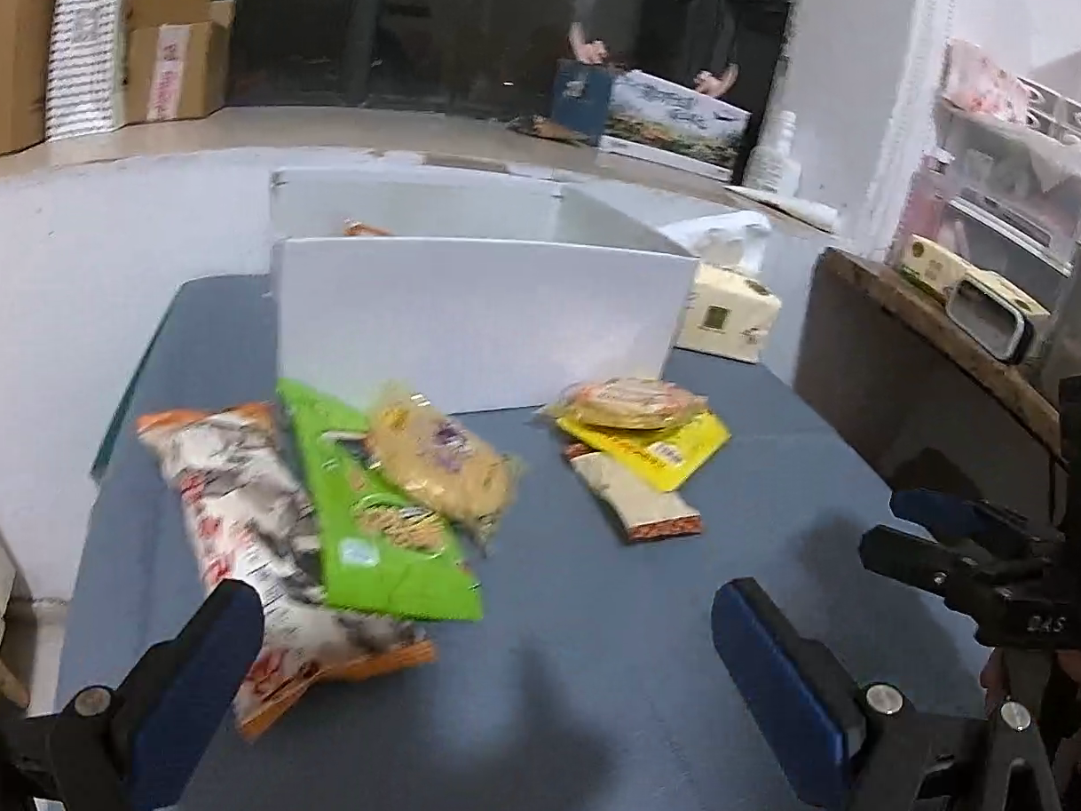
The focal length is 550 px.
Q1. Knock the yellow packet at pixel 653,445 into the round cracker pack at pixel 440,463: which way does the round cracker pack at pixel 440,463 go on camera, left or right? Answer in JSON.
A1. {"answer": "left"}

Q2. Tapping the beige packet at pixel 635,507 on its left side as the camera sees it: will that move the beige packet at pixel 635,507 away from the round cracker pack at pixel 440,463? Answer in JSON.
A2. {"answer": "yes"}

Q3. Does dragging the green packet at pixel 378,520 leftward take it away from the middle of the image? Answer in JSON.
A3. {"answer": "yes"}

Q4. Suppose a pointer is wrongly resting on the yellow packet at pixel 653,445 instead of the long white-and-orange packet at pixel 254,529. To fix it, should it slide right or left in the picture? Answer in JSON.
A4. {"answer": "left"}

Q5. Drag the long white-and-orange packet at pixel 254,529 horizontally toward the nearest side edge of the frame. Which of its sides is at the front, left or right? Answer in JSON.
A5. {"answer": "left"}

